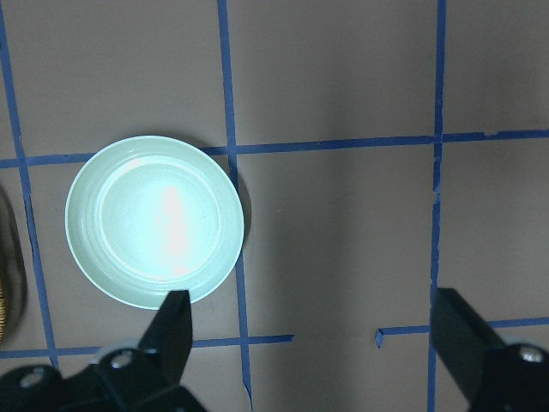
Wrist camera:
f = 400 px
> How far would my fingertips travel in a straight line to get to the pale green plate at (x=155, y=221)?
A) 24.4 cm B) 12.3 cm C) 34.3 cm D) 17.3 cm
C
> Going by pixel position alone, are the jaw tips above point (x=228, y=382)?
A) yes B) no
A
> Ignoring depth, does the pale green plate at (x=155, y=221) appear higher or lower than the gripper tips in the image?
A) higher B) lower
A
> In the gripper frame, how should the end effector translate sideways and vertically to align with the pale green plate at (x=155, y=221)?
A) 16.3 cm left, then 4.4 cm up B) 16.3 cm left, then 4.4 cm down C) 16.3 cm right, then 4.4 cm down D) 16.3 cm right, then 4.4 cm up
B
